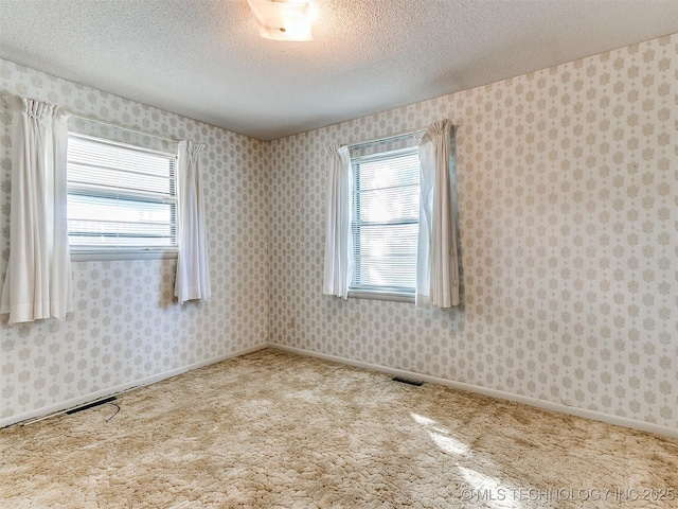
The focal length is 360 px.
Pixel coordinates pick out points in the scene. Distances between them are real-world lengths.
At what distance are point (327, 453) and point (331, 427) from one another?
1.00 ft

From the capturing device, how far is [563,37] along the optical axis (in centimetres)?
227

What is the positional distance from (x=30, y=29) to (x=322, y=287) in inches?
120

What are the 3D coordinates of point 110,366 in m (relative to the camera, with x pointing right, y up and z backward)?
(-1.95, -0.96, -3.06)

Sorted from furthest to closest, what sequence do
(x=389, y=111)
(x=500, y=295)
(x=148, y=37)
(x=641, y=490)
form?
1. (x=389, y=111)
2. (x=500, y=295)
3. (x=148, y=37)
4. (x=641, y=490)

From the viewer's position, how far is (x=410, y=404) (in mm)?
2801

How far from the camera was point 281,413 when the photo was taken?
2.66m

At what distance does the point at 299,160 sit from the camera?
4211 mm

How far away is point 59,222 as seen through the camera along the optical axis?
8.75ft

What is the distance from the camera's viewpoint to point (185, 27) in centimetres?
212

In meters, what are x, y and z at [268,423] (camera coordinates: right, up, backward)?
(-0.49, -1.18, -2.50)

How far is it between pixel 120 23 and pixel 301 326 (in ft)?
10.4

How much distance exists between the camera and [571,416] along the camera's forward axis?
258 cm

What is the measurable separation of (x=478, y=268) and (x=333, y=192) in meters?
1.64

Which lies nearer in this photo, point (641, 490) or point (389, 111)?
point (641, 490)

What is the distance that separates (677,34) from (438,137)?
1.57m

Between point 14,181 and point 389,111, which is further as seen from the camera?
point 389,111

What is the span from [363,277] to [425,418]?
5.11ft

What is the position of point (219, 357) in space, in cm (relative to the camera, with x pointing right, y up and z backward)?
(-131, -114, -394)

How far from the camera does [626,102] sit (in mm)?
2406

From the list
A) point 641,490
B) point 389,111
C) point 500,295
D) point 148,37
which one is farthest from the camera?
point 389,111

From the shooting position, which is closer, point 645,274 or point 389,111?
point 645,274

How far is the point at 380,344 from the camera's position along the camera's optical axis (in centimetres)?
360
